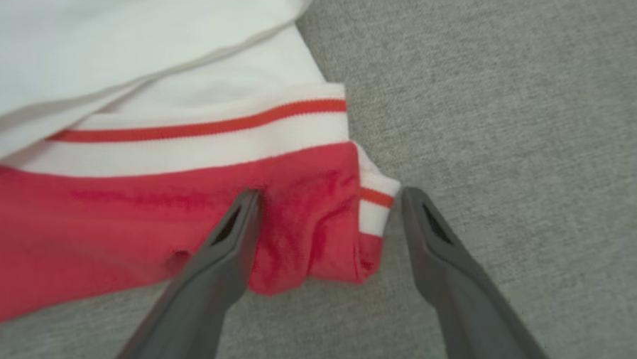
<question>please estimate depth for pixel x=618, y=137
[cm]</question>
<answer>The camera is 10.9 centimeters from pixel x=618, y=137.</answer>
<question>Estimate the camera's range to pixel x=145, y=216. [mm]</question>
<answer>It's about 98 millimeters away.</answer>
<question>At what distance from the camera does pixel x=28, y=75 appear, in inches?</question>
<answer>The camera is 3.6 inches from pixel x=28, y=75.</answer>
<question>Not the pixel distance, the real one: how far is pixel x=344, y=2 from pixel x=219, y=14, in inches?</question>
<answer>My estimate is 1.8 inches.</answer>
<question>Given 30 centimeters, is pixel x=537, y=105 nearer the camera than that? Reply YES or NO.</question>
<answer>YES</answer>
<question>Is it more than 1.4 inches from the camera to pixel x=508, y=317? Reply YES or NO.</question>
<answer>YES</answer>
